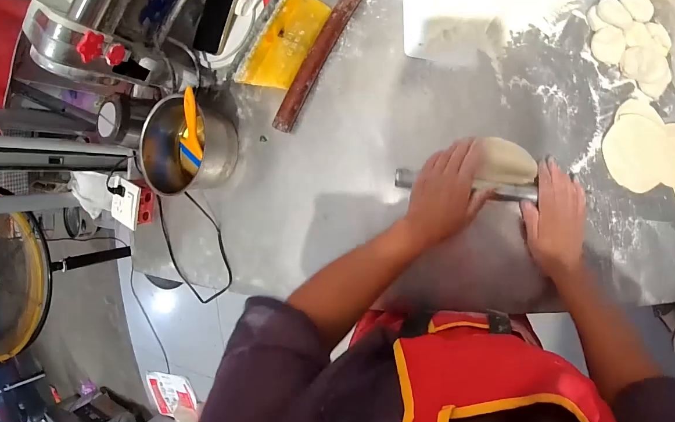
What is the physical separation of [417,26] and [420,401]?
1.606 feet

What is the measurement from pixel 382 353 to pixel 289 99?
393mm

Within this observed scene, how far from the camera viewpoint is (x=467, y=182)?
1.409 feet

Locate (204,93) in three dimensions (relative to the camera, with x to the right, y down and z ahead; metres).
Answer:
(-0.246, -0.199, 0.580)

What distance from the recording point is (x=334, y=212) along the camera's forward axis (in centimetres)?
53.4

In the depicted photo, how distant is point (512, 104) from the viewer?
1.491ft

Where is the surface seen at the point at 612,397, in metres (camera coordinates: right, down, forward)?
(0.286, 0.219, 0.267)

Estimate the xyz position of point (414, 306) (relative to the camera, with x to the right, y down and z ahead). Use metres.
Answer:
(0.108, 0.140, 0.502)

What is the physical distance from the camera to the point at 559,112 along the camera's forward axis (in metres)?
0.434

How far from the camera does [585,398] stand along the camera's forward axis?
18.3cm

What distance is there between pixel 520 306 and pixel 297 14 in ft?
1.943

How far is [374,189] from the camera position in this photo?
0.533 metres

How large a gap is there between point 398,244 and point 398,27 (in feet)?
1.077

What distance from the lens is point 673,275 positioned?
1.268 feet

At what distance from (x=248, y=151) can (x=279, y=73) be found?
13.9 centimetres

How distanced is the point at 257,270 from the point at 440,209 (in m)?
0.331

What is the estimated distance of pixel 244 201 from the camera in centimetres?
59.7

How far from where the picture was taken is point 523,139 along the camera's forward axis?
45.6 cm
